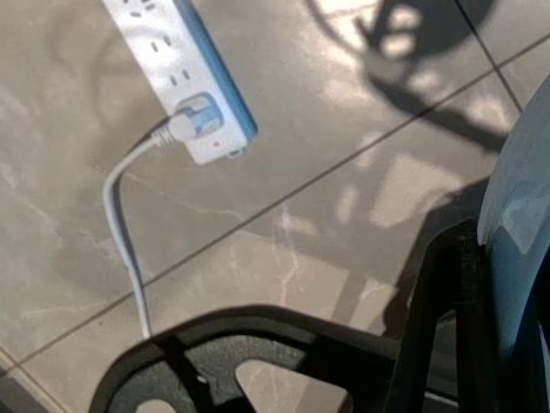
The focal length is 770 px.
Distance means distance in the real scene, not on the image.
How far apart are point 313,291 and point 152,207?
0.560ft

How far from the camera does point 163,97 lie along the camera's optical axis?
68.3 centimetres

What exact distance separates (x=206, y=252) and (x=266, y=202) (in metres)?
0.082

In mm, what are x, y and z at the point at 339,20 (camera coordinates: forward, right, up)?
(660, 55, 154)

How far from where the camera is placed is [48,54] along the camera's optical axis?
0.728m

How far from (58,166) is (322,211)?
248 millimetres

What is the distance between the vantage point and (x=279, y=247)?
751 millimetres

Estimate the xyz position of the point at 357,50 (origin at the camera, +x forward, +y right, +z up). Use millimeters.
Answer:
(665, 72, 132)

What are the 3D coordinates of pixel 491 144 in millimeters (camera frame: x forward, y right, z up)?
(670, 192, 56)

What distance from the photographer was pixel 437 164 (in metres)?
0.686

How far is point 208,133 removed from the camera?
680mm

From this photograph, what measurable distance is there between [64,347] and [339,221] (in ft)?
1.090

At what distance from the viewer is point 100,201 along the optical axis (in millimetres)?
771

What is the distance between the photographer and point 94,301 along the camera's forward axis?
81.7cm

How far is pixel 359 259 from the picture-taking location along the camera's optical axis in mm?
738

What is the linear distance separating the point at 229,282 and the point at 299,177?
0.443ft

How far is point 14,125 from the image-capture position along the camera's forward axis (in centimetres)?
76.1

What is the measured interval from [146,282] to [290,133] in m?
0.220
